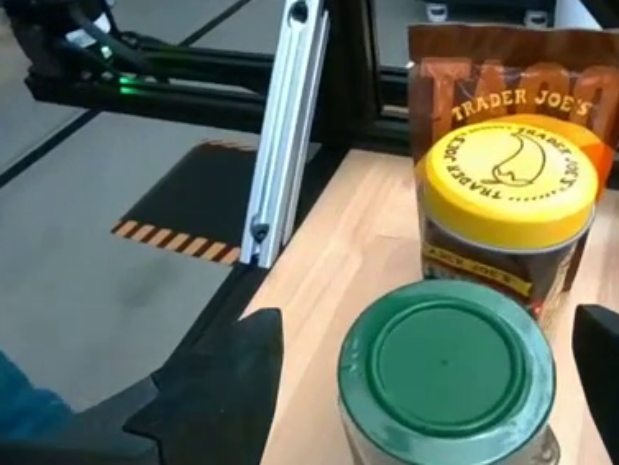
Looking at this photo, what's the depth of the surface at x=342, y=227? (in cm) ~29.6 cm
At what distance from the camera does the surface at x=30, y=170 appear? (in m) ~1.994 m
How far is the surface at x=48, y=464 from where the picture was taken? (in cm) ~4.5 cm
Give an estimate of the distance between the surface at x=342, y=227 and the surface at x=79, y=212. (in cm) ~164.6 cm
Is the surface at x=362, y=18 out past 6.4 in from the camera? yes
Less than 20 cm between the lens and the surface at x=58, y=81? no
